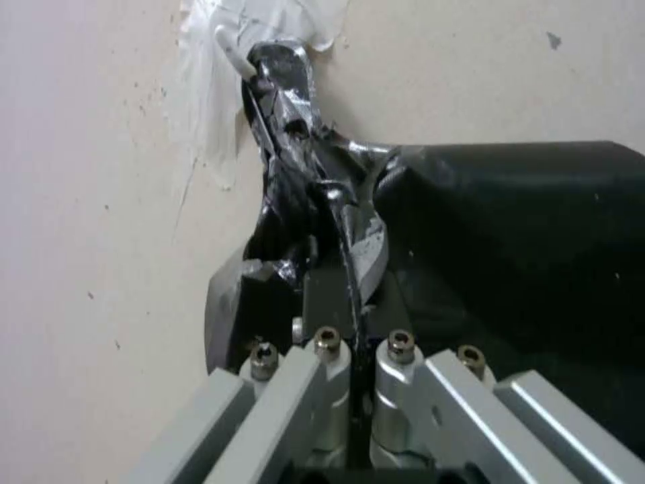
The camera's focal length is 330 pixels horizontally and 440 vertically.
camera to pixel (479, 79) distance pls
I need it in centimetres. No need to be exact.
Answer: It's roughly 16 cm from the lens.
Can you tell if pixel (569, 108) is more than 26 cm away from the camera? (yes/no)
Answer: no
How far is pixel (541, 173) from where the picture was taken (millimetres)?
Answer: It's about 139 mm away.
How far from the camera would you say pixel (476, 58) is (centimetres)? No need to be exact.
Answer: Maybe 16 cm.
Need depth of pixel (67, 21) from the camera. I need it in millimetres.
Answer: Approximately 233 mm.
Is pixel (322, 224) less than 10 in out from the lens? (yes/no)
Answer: yes
